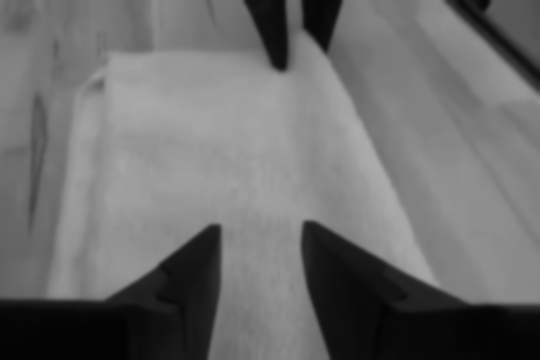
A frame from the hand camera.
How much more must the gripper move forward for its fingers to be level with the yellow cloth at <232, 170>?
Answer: about 5.8cm
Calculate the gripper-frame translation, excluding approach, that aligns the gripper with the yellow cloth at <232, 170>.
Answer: 1.1cm left, 0.6cm up
